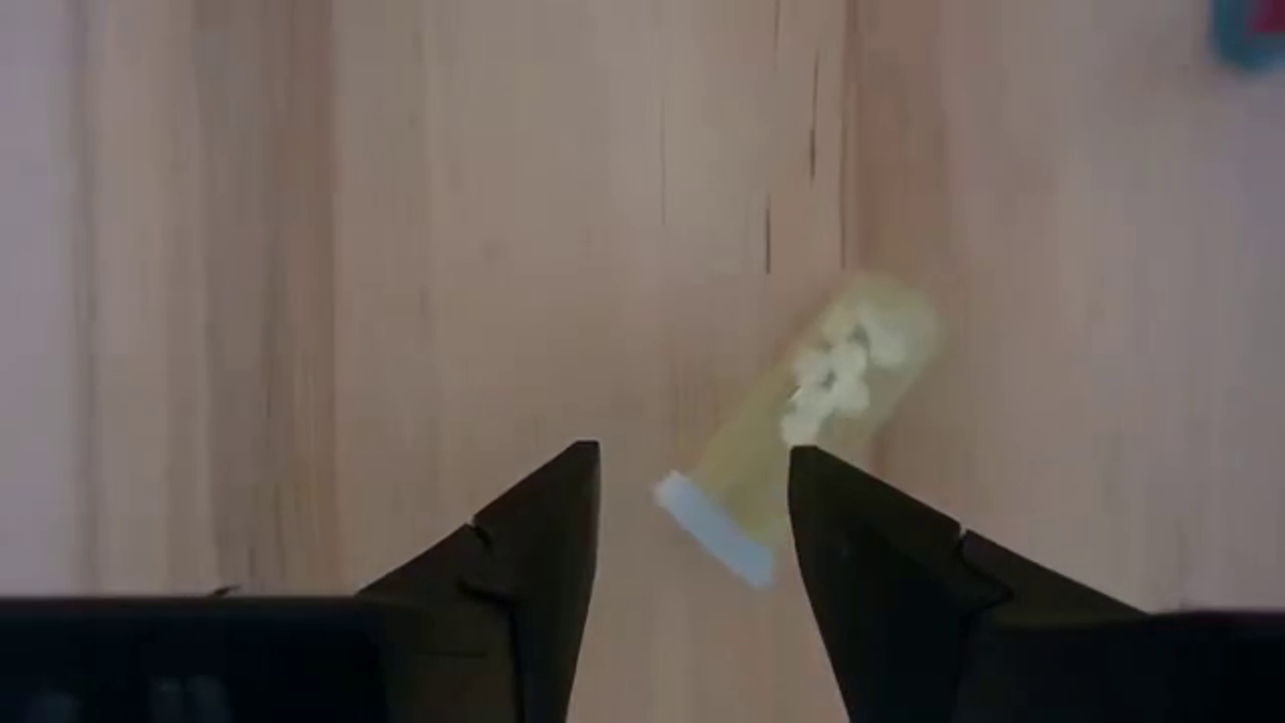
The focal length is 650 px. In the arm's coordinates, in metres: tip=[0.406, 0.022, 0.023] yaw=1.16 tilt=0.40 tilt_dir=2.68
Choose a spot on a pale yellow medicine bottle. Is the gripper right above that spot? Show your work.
Pale yellow medicine bottle: at (814, 420)
Going straight down, the gripper lands at: (692, 464)
Offset right in the image ≈ 0.026 m
Offset up in the image ≈ 0.009 m
Image right, in the arm's axes = (cos(yaw), sin(yaw)) = (cos(1.16), sin(1.16)) = (0.399, 0.917)
Image up, in the arm's axes = (-sin(yaw), cos(yaw)) = (-0.917, 0.399)
Move = offset right × image right + offset up × image up = 0.026 × (0.399, 0.917) + 0.009 × (-0.917, 0.399) = (0.002, 0.027) m
Goal = tip + move = (0.406, 0.022) + (0.002, 0.027) = (0.408, 0.049) m
Length of the move = √(0.002² + 0.027²) = 0.027 m
Lined up (within 0.02 m)? 0.027 ≥ 0.02, so no
